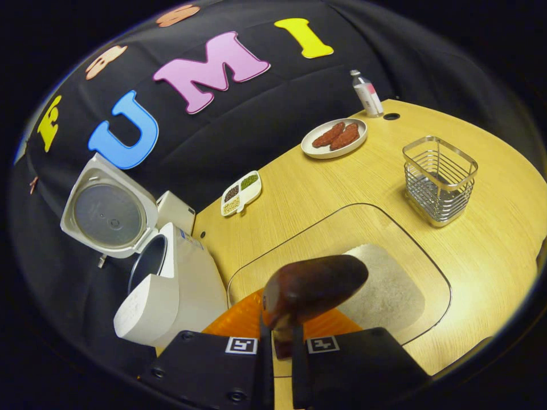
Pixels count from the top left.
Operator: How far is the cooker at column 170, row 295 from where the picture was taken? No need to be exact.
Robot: 18 cm.
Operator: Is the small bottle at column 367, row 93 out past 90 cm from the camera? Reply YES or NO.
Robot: NO.
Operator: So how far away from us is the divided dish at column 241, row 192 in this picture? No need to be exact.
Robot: 56 cm.
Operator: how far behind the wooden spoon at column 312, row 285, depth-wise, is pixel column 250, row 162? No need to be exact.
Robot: 64 cm.
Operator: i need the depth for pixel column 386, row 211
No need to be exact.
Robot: 27 cm.
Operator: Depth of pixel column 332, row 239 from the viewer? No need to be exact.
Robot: 30 cm.
